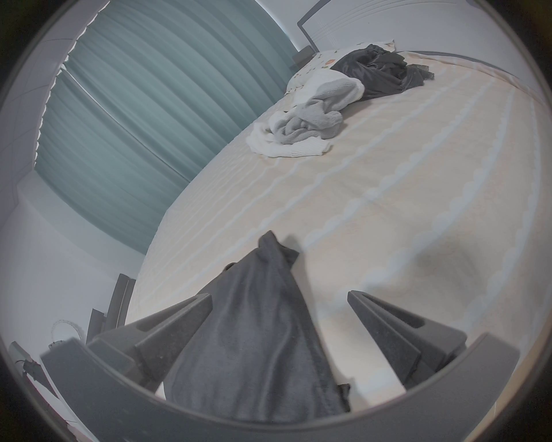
Operator: Please tell me the depth of the spot at pixel (222,215) as seen from the camera.
1) 36.8 centimetres 2) 17.5 centimetres
Robot: 1
Operator: Say the depth of the spot at pixel (283,121).
1) 30.4 centimetres 2) 19.7 centimetres 3) 8.3 centimetres 4) 12.8 centimetres
Robot: 1
Operator: Looking at this photo, what's the depth of the spot at pixel (315,172)?
1) 11.3 centimetres 2) 104.0 centimetres 3) 23.7 centimetres 4) 49.6 centimetres
Robot: 3
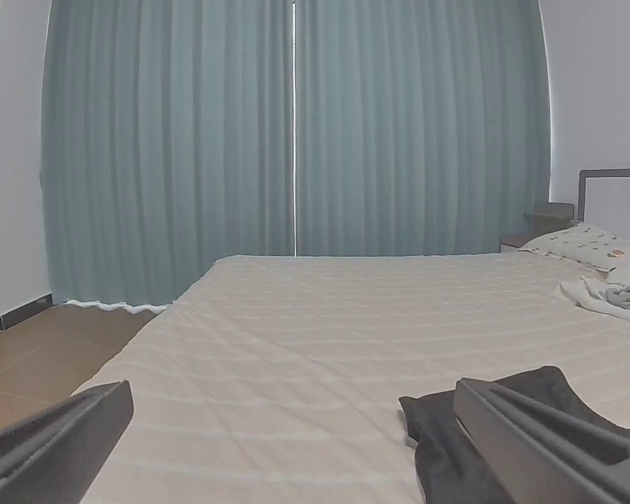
Operator: Please tell me the depth of the spot at pixel (363,258) as seen from the camera.
1) 41.5 centimetres 2) 165.5 centimetres 3) 82.9 centimetres
Robot: 2
Operator: Say the depth of the spot at pixel (183,271).
1) 104.1 centimetres 2) 383.4 centimetres 3) 199.8 centimetres 4) 54.3 centimetres
Robot: 3
Operator: Looking at this photo, what's the depth of the spot at pixel (413,74)?
1) 292.4 centimetres 2) 184.1 centimetres 3) 115.9 centimetres 4) 464.3 centimetres
Robot: 2
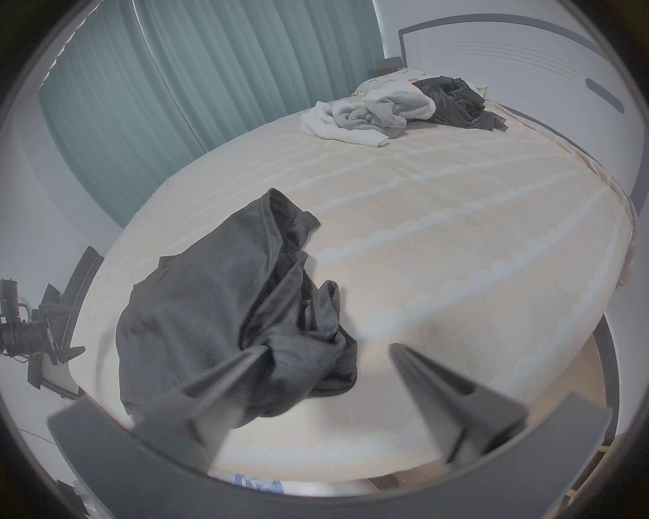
Operator: Please tell me the depth of the spot at pixel (461,280) as seen from the camera.
1) 6.0 centimetres 2) 11.7 centimetres
Robot: 2
Operator: Say the depth of the spot at pixel (430,281).
1) 12.5 centimetres 2) 31.0 centimetres 3) 19.7 centimetres 4) 48.8 centimetres
Robot: 1
Operator: Looking at this photo, what's the depth of the spot at pixel (308,242)?
1) 6.1 centimetres 2) 18.6 centimetres 3) 3.5 centimetres 4) 10.7 centimetres
Robot: 2
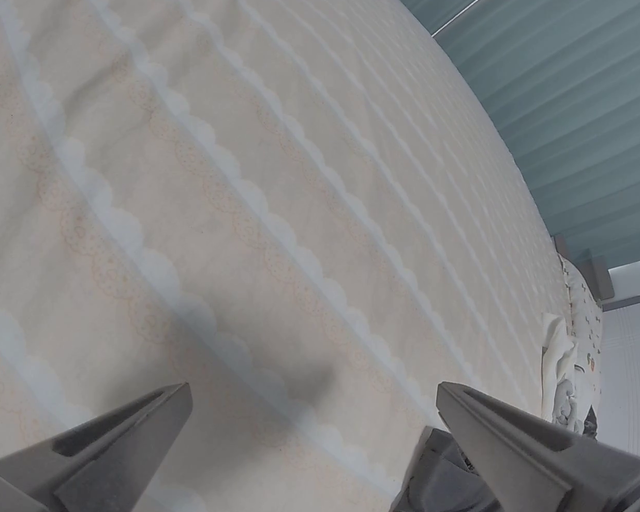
Operator: Please tell me the depth of the spot at pixel (526,274) as seen from the camera.
1) 54.2 centimetres 2) 31.3 centimetres
Robot: 1
Operator: Say the depth of the spot at pixel (295,139).
1) 37.4 centimetres 2) 122.1 centimetres 3) 67.6 centimetres 4) 20.7 centimetres
Robot: 4
Operator: Looking at this photo, what's the depth of the spot at pixel (257,70)?
1) 20.5 centimetres 2) 77.6 centimetres 3) 49.8 centimetres 4) 31.9 centimetres
Robot: 1
